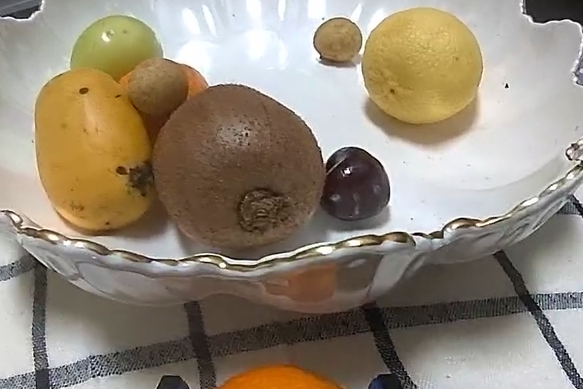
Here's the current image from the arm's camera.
The distance from the kiwi at (238, 164) to the white scalloped bowl at (238, 6) is 18.7 centimeters.
From the image, the width of the kiwi at (238, 164) is estimated at 5.1 centimeters.
Comparing how far the kiwi at (238, 164) and the white scalloped bowl are from the camera, the nearer is the kiwi.
Along the camera's viewing axis, the small brown nut-like fruit at (156, 83) is 15.6 centimeters out.
